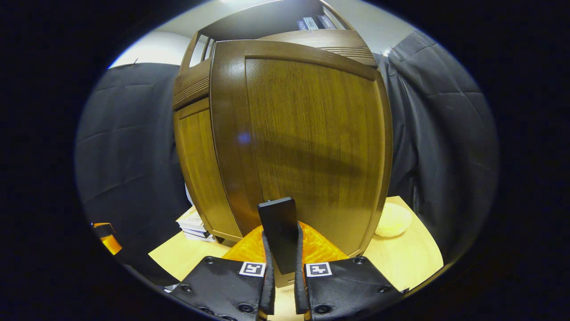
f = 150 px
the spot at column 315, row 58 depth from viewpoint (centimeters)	10.0
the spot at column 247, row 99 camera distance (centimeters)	9.8
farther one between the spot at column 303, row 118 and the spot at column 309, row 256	spot at column 303, row 118
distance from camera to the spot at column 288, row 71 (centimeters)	11.4
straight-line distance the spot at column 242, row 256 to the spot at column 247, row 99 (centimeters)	12.6
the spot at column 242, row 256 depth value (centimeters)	6.9
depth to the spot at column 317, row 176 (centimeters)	13.8
